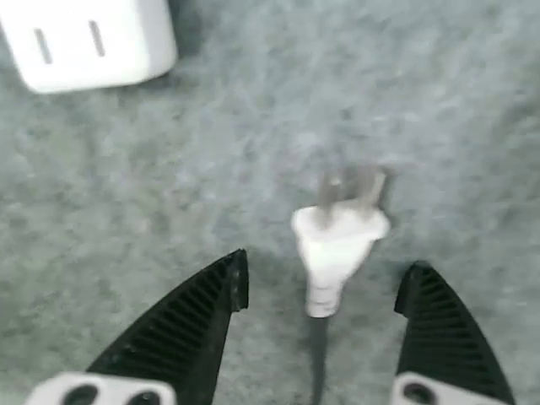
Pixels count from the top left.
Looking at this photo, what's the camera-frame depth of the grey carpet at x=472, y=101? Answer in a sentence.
The grey carpet at x=472, y=101 sits 9.3 cm from the camera.
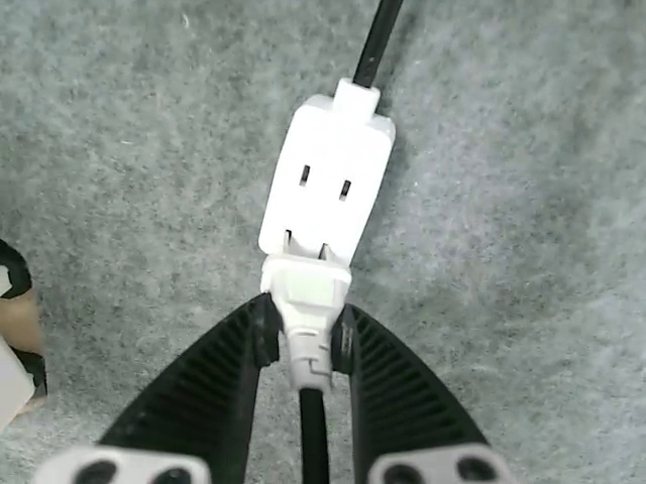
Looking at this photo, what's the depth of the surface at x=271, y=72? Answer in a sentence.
The surface at x=271, y=72 sits 13.2 cm from the camera.
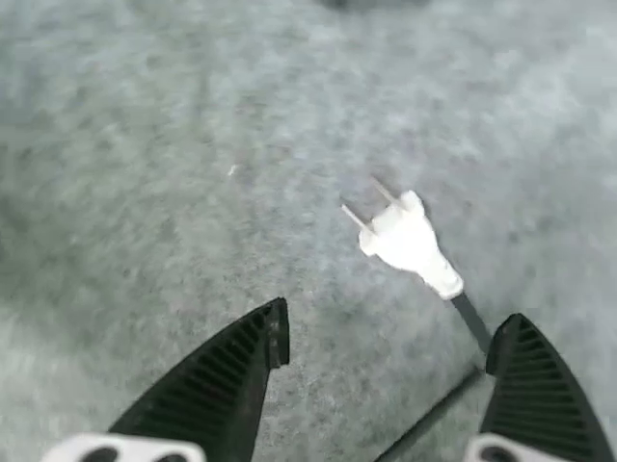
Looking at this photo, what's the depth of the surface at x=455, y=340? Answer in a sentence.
The surface at x=455, y=340 sits 17.0 cm from the camera.
